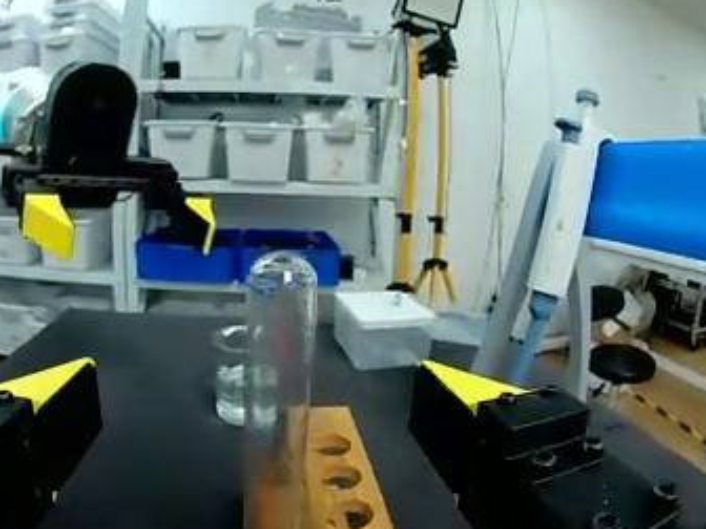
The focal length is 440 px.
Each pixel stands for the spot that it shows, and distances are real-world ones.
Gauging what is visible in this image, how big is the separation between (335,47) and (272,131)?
0.491 metres

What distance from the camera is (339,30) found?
86.88 inches

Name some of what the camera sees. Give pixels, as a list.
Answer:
- clear test tube [278,351]

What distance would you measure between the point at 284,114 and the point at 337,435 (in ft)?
6.887

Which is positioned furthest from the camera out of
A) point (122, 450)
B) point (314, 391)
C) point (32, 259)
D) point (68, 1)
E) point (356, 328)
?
point (32, 259)

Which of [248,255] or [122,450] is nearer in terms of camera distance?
[122,450]

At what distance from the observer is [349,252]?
243.3 centimetres

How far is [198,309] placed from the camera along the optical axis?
6.602ft

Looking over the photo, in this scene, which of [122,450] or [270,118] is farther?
[270,118]

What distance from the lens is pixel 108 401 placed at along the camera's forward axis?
1.284 ft

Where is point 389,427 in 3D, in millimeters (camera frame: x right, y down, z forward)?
(41, 159, 416)

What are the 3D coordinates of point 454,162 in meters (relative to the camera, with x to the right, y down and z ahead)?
(0.606, -0.570, 2.489)

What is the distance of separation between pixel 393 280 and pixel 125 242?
1.160 meters

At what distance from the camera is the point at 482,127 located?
2.490 meters

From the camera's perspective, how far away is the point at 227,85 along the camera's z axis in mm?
1639

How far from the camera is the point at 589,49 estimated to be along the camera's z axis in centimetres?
262.1

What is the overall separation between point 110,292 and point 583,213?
214.2 cm

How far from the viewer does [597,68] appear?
266.0cm
